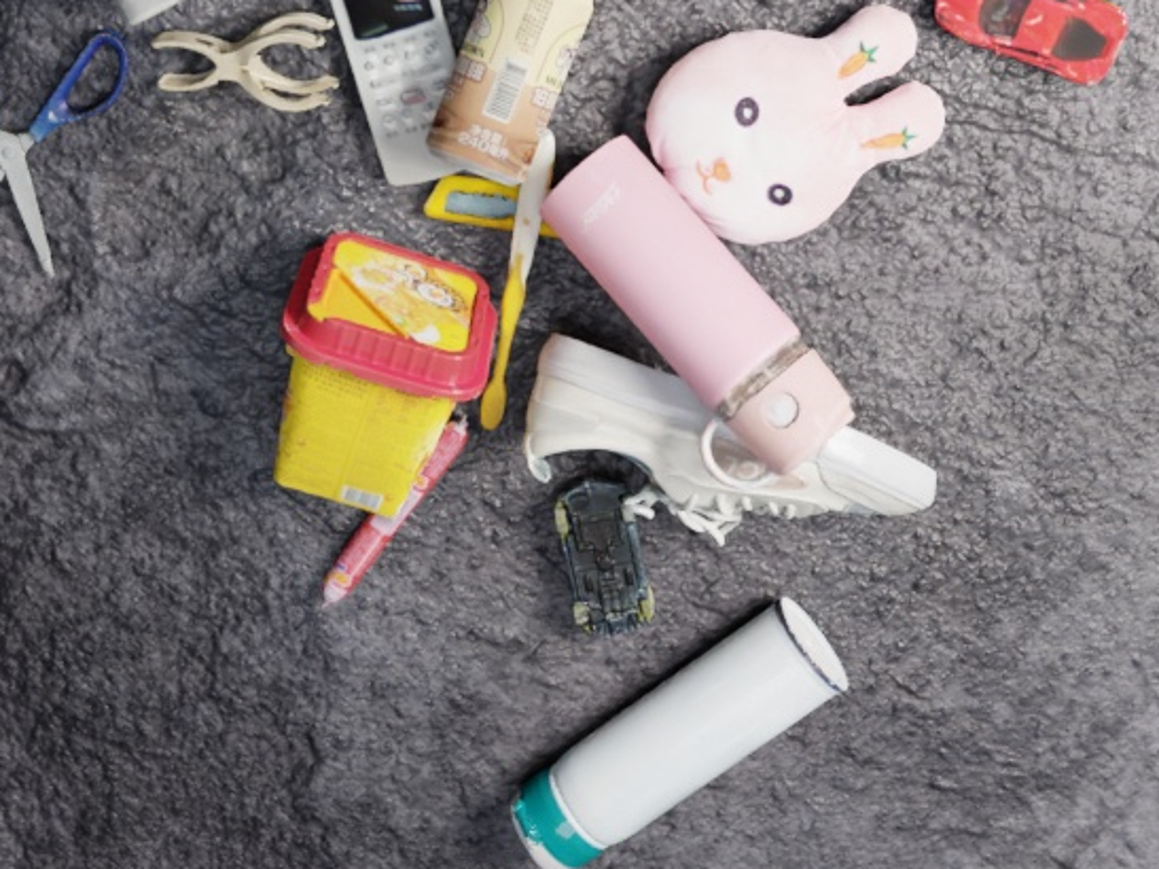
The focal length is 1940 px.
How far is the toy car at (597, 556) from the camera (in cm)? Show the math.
Opposite edges: (586, 478), (618, 632)
Actual size across the line of sight ≈ 9.5 cm
Size in the image = √((618 - 586)² + (632 - 478)²) = 157 px
Depth = focal length × actual size / size in the image = 1940 × 9.5 / 157 = 117.4 cm
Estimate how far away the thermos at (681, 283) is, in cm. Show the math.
Opposite edges: (575, 166), (822, 448)
Actual size across the line of sight ≈ 20.4 cm
Size in the image = √((822 - 575)² + (448 - 166)²) = 375 px
Depth = focal length × actual size / size in the image = 1940 × 20.4 / 375 = 105.5 cm
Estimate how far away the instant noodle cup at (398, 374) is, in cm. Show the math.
Opposite edges: (415, 252), (339, 504)
Actual size across the line of sight ≈ 14.8 cm
Size in the image = √((415 - 339)² + (504 - 252)²) = 263 px
Depth = focal length × actual size / size in the image = 1940 × 14.8 / 263 = 109.2 cm
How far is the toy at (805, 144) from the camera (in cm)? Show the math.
Opposite edges: (647, 145), (918, 49)
Actual size across the line of sight ≈ 15.8 cm
Size in the image = √((918 - 647)² + (145 - 49)²) = 288 px
Depth = focal length × actual size / size in the image = 1940 × 15.8 / 288 = 106.4 cm
